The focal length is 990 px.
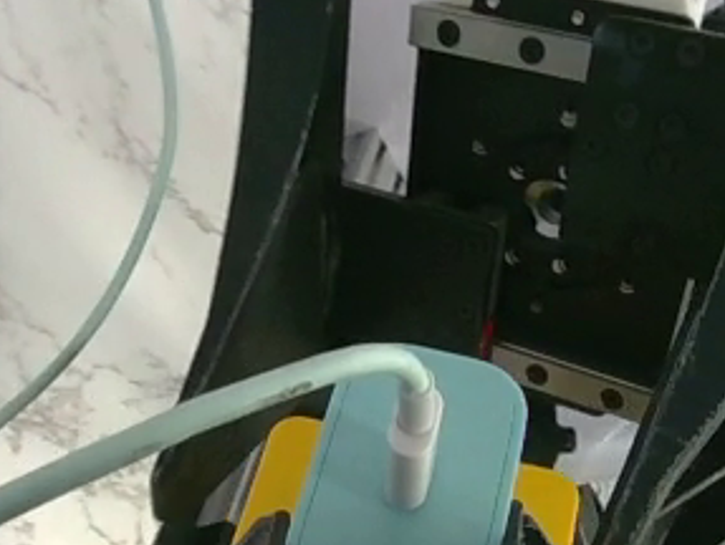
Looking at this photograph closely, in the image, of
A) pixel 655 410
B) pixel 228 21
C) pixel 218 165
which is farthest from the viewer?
pixel 228 21

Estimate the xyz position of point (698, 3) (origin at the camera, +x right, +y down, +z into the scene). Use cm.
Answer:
(7.1, -5.6, 21.3)

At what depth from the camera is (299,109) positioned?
0.223m

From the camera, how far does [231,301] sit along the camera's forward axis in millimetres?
215

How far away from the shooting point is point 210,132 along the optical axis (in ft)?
1.863

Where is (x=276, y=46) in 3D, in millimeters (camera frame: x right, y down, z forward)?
(-18, -49, 225)

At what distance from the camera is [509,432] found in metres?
0.133

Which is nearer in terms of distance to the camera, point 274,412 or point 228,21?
point 274,412

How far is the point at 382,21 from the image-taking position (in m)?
0.720

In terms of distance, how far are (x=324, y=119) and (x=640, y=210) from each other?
7.2 cm

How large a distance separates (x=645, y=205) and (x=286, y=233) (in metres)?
0.078

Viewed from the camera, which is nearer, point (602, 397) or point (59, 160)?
point (602, 397)

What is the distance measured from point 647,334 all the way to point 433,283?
5.3 cm

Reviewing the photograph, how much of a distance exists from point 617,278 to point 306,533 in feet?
0.419

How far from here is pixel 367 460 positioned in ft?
0.428

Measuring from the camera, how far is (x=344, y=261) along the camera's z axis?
253 mm

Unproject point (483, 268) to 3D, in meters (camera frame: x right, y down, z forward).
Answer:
(0.029, -0.001, 0.239)

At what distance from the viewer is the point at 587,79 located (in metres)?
0.211

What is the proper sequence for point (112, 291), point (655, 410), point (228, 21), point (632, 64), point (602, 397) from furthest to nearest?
point (228, 21) > point (112, 291) > point (602, 397) > point (632, 64) > point (655, 410)

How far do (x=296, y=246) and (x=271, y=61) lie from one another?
0.040 metres

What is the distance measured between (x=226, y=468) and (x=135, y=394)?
239mm

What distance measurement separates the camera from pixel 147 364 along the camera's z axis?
1.519 ft

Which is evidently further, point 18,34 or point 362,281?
point 18,34
